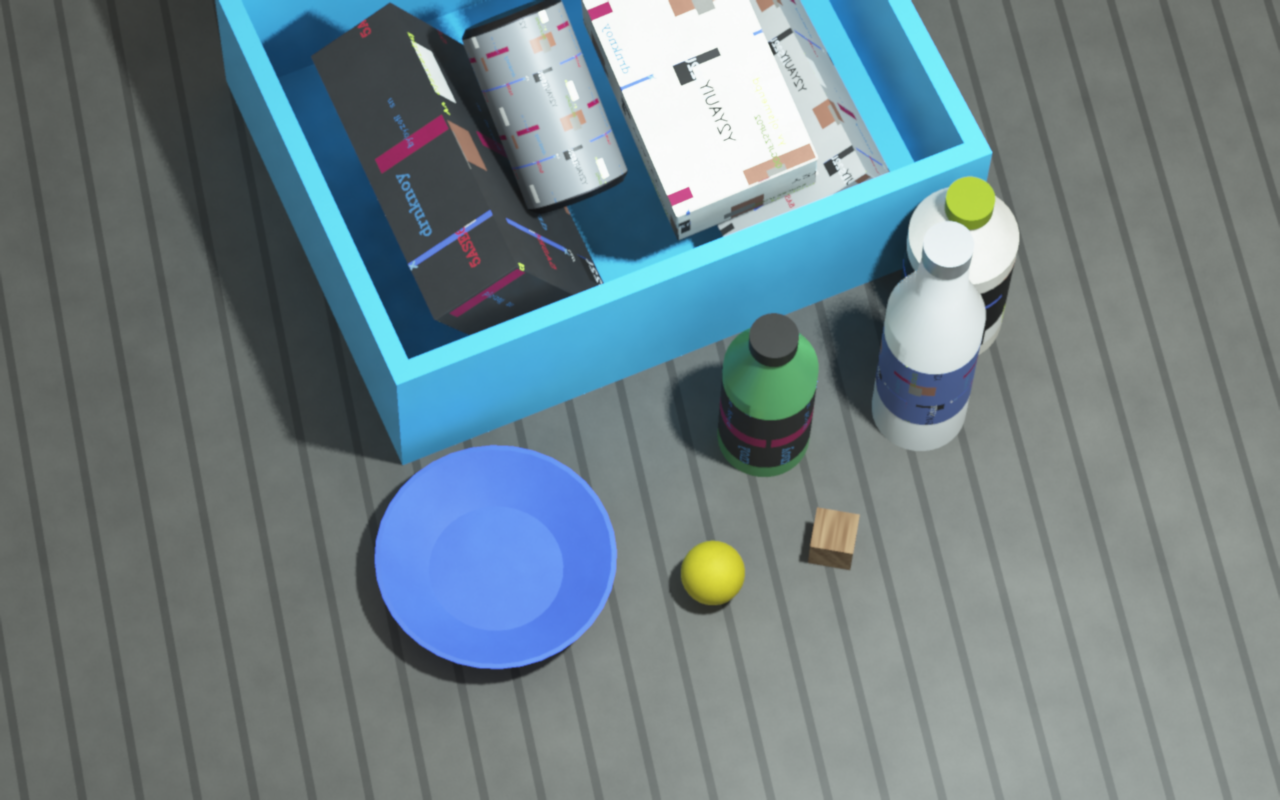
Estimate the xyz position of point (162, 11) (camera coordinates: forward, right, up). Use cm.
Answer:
(288.9, -31.5, 25.6)

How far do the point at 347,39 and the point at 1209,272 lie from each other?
57.6 centimetres

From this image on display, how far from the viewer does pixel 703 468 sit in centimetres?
275.9

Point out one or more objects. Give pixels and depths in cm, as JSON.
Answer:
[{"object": "block", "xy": [833, 538], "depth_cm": 271.1}, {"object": "ball", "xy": [712, 572], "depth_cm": 268.8}]

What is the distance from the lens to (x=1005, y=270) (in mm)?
2698

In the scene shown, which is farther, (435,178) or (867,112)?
(867,112)

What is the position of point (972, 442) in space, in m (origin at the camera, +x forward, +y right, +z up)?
(2.770, 0.210, -0.027)

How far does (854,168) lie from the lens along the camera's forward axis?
2.734 meters

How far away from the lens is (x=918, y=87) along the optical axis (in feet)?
9.101

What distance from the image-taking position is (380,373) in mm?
2695

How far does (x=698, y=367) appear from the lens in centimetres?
278.8

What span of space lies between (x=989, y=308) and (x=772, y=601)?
0.228 metres

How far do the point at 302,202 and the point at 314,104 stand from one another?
138mm

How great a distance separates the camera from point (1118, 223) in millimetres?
2836

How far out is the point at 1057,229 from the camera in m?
2.834

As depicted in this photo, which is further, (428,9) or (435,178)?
(428,9)

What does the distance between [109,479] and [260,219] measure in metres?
0.204
